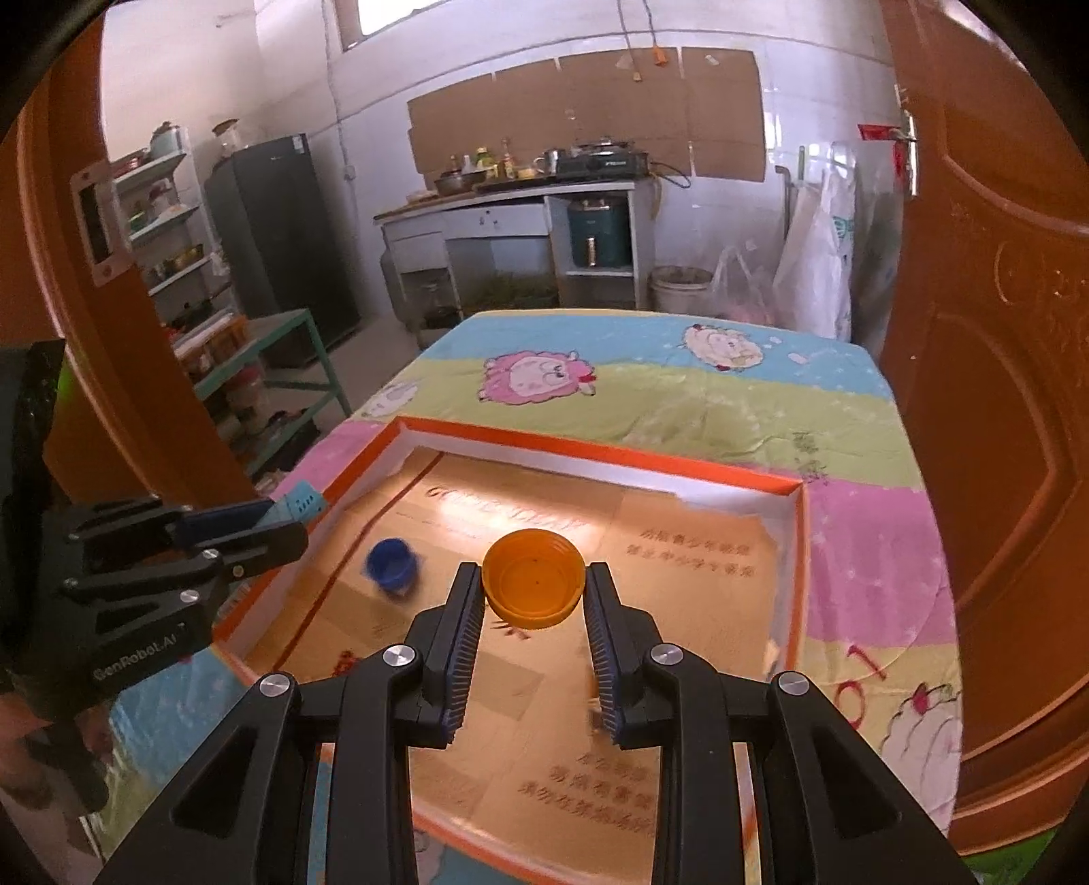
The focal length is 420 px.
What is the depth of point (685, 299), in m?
1.501
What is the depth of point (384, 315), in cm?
267.2
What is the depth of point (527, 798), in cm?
14.1
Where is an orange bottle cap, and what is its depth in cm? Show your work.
Pixel: (533, 579)
Edge pixels: (525, 528), (545, 629)
Span in the image = sqrt((545 - 525)**2 + (629 - 528)**2) = 103 px
Actual span ~ 3.0 cm
Depth = focal length * actual span / span in the image = 420 * 3.0 / 103 = 12.2 cm
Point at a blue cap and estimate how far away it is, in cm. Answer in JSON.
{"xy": [391, 564], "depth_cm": 23.5}
